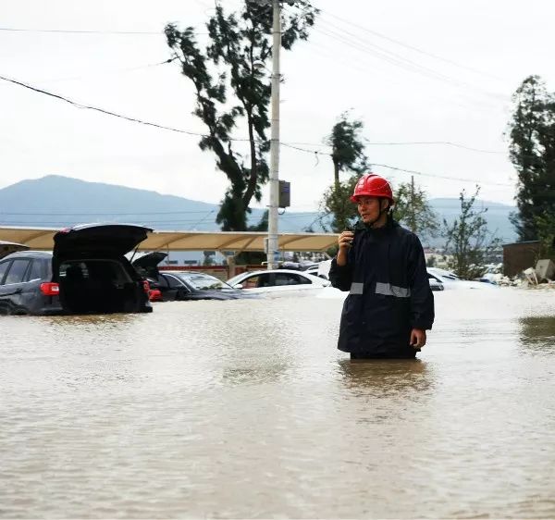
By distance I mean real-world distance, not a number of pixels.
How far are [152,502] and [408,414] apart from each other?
108 inches

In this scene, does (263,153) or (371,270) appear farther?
(263,153)

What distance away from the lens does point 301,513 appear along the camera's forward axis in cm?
465

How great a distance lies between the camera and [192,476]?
5344 mm

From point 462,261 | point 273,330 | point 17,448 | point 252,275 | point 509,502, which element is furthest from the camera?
point 462,261

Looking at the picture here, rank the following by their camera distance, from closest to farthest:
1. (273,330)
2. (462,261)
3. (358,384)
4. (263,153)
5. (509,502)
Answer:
(509,502)
(358,384)
(273,330)
(462,261)
(263,153)

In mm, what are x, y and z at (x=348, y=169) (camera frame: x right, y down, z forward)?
(4434, -5651, 75875)

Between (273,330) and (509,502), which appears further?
(273,330)

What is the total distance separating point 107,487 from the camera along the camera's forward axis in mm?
5160

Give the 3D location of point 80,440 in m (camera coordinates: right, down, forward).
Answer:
(-1.04, 0.95, 6.39)

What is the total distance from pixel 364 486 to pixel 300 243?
1985 inches

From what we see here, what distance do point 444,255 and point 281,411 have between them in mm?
46928

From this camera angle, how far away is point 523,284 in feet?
171

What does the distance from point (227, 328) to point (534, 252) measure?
5043 centimetres

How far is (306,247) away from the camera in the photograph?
56.1 meters

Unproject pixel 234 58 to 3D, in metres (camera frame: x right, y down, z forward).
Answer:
(-2.10, -9.82, 59.09)

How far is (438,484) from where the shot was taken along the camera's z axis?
5.15 metres

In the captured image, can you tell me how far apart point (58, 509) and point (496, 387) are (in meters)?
4.66

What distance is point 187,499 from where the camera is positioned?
16.1 ft

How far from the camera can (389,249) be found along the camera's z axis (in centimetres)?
935

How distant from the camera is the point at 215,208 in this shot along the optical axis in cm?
6044

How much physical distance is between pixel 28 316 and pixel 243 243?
31.6 metres

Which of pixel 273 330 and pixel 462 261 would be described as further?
pixel 462 261
